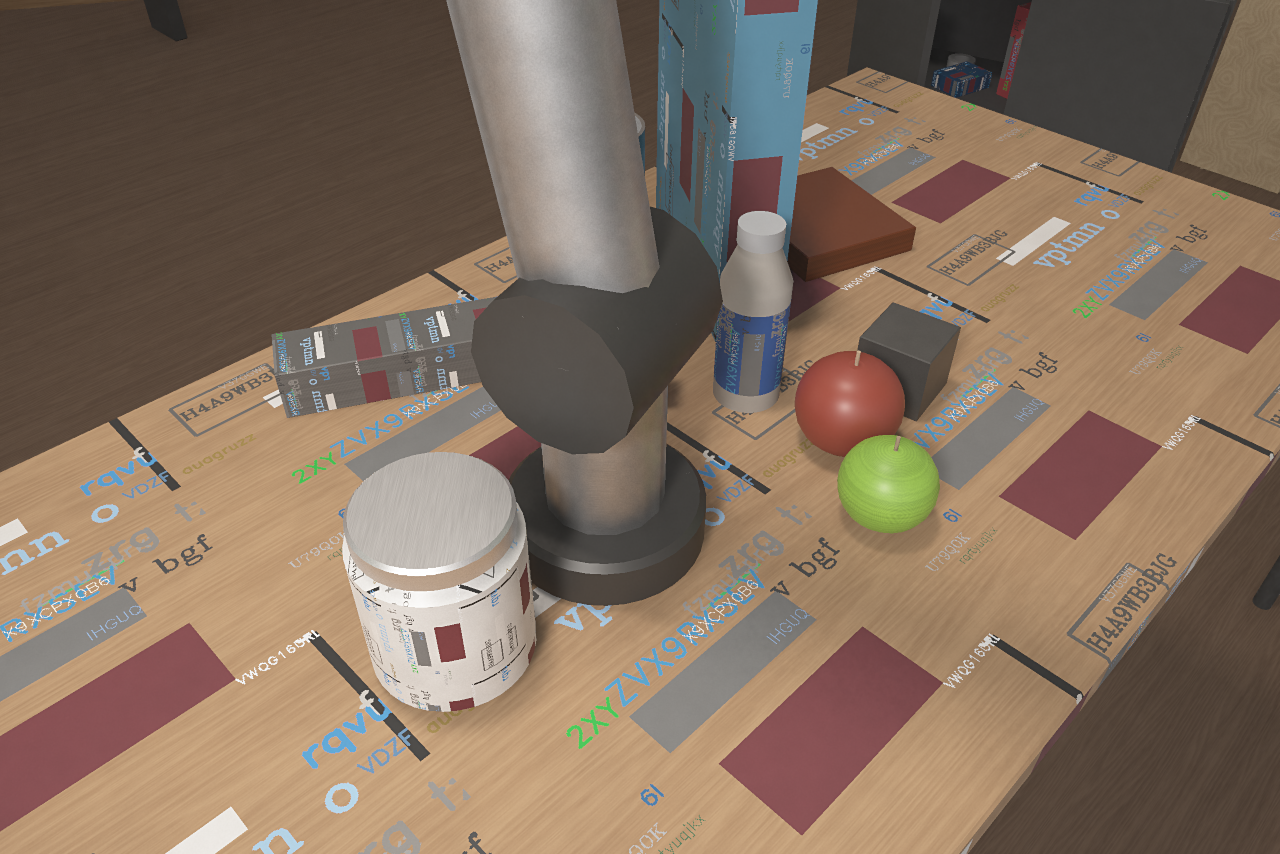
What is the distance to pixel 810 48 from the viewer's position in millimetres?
635

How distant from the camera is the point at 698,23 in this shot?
696 mm

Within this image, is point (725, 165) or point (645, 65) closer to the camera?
point (725, 165)

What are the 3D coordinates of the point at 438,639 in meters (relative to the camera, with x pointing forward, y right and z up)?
(0.485, -0.095, -0.100)

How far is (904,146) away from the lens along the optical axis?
3.339 feet

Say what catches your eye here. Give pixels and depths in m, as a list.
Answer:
- jar (441, 579): 0.463 m
- box (376, 358): 0.694 m

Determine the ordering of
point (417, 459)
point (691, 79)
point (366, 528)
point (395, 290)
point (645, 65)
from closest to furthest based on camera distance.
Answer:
1. point (366, 528)
2. point (417, 459)
3. point (691, 79)
4. point (395, 290)
5. point (645, 65)

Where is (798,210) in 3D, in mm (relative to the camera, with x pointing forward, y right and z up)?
(874, 135, 185)

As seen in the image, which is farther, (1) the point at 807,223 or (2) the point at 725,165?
(1) the point at 807,223

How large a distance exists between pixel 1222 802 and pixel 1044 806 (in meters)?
0.244

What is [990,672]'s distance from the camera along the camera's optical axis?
551mm

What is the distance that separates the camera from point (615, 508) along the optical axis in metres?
0.563

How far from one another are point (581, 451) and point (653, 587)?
11.0cm

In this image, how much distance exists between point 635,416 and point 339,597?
22.2cm

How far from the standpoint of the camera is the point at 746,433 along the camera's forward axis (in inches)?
27.35

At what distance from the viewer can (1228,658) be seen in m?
1.568

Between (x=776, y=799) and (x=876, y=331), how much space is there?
331 millimetres

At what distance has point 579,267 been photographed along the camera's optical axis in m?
0.465
